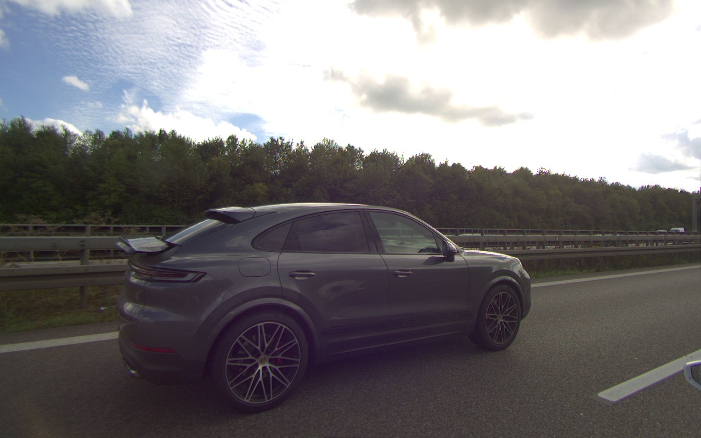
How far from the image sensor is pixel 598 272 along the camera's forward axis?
11.0 m

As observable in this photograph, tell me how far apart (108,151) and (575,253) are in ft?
213

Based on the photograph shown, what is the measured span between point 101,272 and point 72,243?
23.2 meters

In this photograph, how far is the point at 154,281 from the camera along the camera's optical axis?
2.36 metres

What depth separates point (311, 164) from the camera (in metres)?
69.8

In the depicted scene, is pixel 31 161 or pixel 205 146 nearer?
pixel 31 161

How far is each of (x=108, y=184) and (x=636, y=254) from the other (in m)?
58.8

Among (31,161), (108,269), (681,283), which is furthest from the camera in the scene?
(31,161)

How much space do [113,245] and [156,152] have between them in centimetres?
5841

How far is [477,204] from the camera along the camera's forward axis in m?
74.7

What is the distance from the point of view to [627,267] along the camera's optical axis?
40.8 ft

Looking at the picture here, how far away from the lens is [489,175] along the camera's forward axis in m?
77.5

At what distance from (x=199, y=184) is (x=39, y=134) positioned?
28.6 metres

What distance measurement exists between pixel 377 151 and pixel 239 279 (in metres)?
76.9

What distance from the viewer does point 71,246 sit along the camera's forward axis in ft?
77.2

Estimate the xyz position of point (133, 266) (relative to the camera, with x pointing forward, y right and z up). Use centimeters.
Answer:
(240, -146, -29)

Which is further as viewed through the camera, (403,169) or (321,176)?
(403,169)

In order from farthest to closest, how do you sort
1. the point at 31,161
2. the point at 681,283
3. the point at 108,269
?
the point at 31,161
the point at 681,283
the point at 108,269

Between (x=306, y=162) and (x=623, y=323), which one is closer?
(x=623, y=323)

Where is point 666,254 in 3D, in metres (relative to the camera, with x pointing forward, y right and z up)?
(17.08, 14.89, -1.53)

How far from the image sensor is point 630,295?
300 inches

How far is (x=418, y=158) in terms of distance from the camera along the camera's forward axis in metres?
78.6

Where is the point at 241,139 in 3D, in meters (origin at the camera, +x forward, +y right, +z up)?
(70.01, -21.81, 15.29)
